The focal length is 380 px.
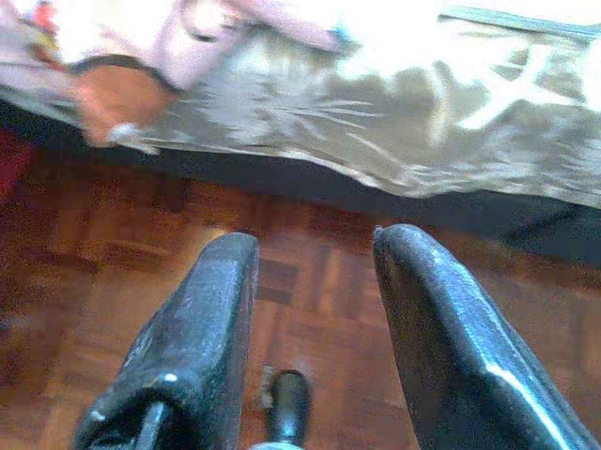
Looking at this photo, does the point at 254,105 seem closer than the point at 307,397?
Yes

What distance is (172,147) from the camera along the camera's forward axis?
0.469 m

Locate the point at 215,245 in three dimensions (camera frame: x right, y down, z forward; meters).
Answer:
(-0.019, 0.005, 0.083)

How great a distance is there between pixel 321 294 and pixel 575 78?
516 mm

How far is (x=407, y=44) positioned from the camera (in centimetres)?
27.1

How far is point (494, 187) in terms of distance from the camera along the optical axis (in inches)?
16.77

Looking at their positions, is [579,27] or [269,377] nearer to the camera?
[579,27]

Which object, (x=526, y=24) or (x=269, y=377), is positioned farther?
(x=269, y=377)

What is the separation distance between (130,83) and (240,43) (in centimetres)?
9.9

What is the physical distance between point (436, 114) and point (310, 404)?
54.2cm

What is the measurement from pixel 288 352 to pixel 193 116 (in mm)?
455

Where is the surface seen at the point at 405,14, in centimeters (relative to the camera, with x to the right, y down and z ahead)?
(7.6, -15.3, 26.8)

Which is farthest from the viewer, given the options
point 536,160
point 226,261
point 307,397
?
point 307,397

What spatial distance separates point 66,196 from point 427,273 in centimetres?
95.2

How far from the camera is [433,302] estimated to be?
0.065 meters

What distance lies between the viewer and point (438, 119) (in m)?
0.323

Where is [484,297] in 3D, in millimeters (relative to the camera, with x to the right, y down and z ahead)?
(32, 13, 65)

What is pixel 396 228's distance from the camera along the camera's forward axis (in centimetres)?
9.5

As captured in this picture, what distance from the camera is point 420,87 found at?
297 millimetres

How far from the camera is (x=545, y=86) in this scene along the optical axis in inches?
11.08

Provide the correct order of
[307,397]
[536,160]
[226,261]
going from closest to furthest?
[226,261] < [536,160] < [307,397]

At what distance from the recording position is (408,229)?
0.302 feet

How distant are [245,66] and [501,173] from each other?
0.287 m
